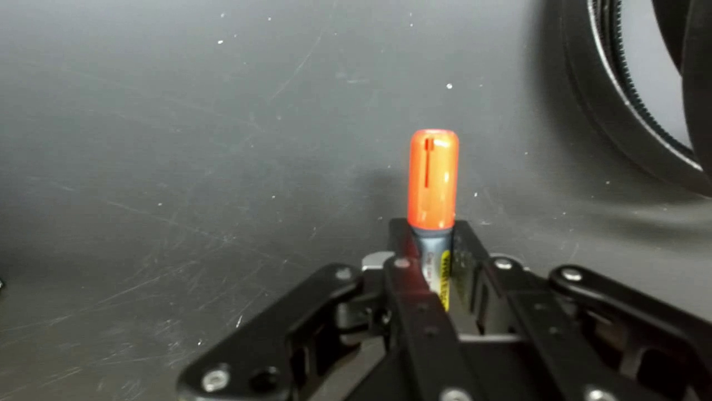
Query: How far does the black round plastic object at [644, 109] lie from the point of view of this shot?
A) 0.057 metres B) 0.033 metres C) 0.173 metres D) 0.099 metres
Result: C
